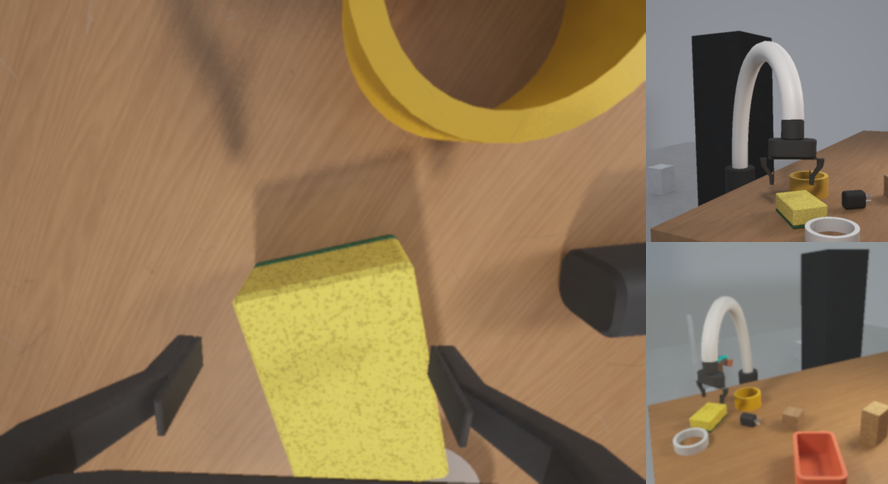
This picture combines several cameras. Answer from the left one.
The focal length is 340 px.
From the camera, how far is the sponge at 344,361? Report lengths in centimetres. 14 cm
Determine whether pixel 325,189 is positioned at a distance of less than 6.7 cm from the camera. no
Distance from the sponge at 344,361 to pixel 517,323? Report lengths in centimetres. 10 cm
